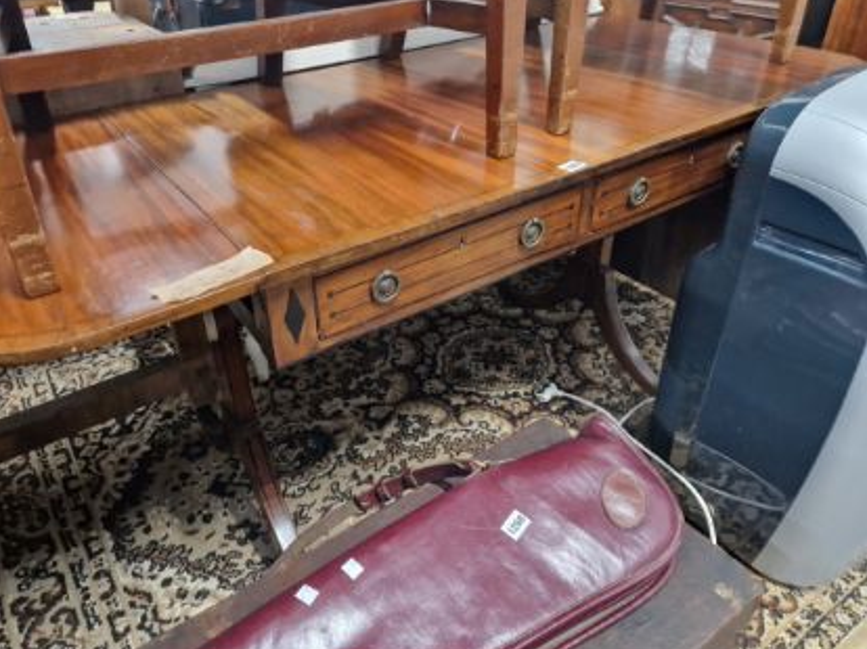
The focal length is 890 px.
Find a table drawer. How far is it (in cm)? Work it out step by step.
Location: (445, 264)
Opposite edges: (319, 312), (579, 210)
Size in pixels = √((579 − 319)² + (312 − 210)²) = 279 px
Real size ≈ 37.0 cm
Depth = focal length × real size ÷ size in pixels = 890 × 37.0 ÷ 279 = 118.0 cm
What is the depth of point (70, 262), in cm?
104.7
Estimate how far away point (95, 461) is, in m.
1.663
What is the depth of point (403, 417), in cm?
175.2
